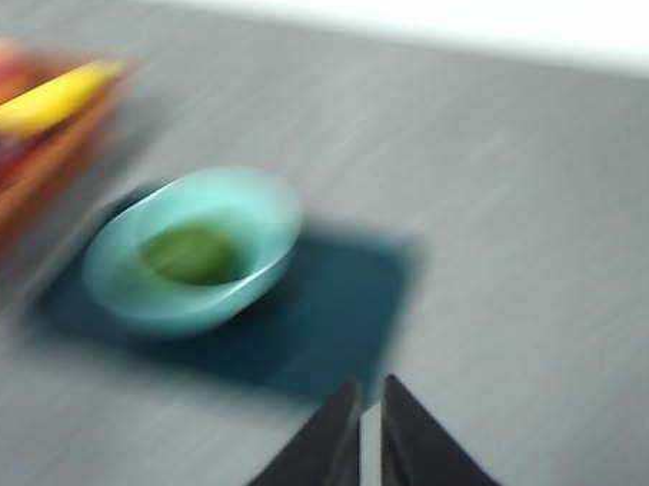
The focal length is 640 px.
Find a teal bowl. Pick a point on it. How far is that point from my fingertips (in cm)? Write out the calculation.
Where the fingertips would meet: at (372, 398), depth ≈ 12.3 cm
Teal bowl: at (243, 202), depth ≈ 48.5 cm
Ahead = object depth − fingertip depth = 48.5 − 12.3 = 36.2 cm
Right of the fingertips ≈ -9.4 cm
Down from the fingertips ≈ -6.1 cm
Total distance = √(ahead² + right² + down²) = √(36.2² + (-9.4)² + (-6.1)²) = 37.9 cm
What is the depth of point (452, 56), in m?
0.751
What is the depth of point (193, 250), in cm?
44.8
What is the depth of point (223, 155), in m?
0.619
